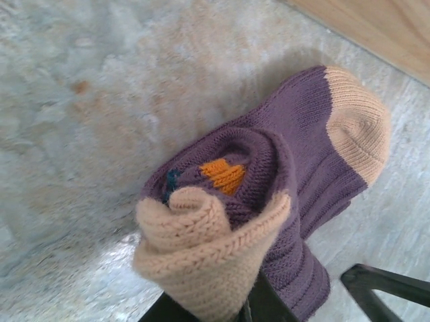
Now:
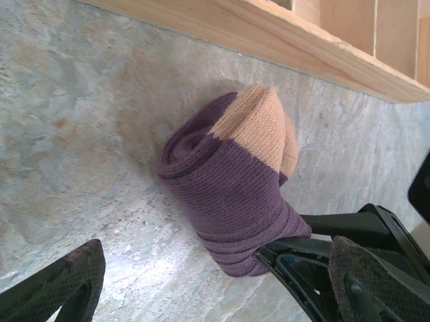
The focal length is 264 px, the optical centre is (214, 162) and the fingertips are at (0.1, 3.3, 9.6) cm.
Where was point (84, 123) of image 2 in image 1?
[112, 92]
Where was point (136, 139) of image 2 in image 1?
[176, 124]
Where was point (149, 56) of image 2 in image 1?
[213, 13]
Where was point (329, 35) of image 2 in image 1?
out of view
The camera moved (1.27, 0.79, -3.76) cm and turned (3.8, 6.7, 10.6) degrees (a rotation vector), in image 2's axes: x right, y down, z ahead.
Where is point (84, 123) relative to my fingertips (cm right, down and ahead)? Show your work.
Match in image 1: (112, 92)
Lens distortion: small
Without the rotation = (112, 92) rotated by (-3.8, -6.7, -10.6) degrees = (66, 131)
Parallax in x = 66 - 84 = -18 px
Pixels from centre = 66 - 214 = -148 px
Depth = (focal length * move right - pixels from centre * move ahead) / parallax = (264 * 1.27 - (-148) * (-3.76)) / (-18) = (335.28 - 556.48) / (-18) = -221.2 / (-18) = 12.3 cm
Right of the camera = (x - centre x) * depth / focal length = (84 - 214) * 12.3 / 264 = -6.1 cm
Down from the camera = (y - centre y) * depth / focal length = (123 - 162) * 12.3 / 264 = -1.8 cm
From the fingertips = (right, down, depth) - fingertips = (-6.1, -1.8, 12.3) - (0.1, 3.3, 9.6) = (-6.2, -5.1, 2.7) cm
Between the fingers? no
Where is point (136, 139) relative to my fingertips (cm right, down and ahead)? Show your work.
Match in image 1: (176, 124)
Lens distortion: small
Without the rotation = (176, 124) rotated by (-3.8, -6.7, -10.6) degrees = (139, 152)
Parallax in y = 152 - 139 = 13 px
Pixels from centre = 152 - 162 = -10 px
Depth = (focal length * move down - pixels from centre * move ahead) / parallax = (264 * 0.79 - (-10) * (-3.76)) / 13 = (208.56 - 37.6) / 13 = 170.96 / 13 = 13.2 cm
Right of the camera = (x - centre x) * depth / focal length = (136 - 214) * 13.2 / 264 = -3.9 cm
Down from the camera = (y - centre y) * depth / focal length = (139 - 162) * 13.2 / 264 = -1.1 cm
From the fingertips = (right, down, depth) - fingertips = (-3.9, -1.1, 13.2) - (0.1, 3.3, 9.6) = (-4.0, -4.4, 3.6) cm
Between the fingers? no
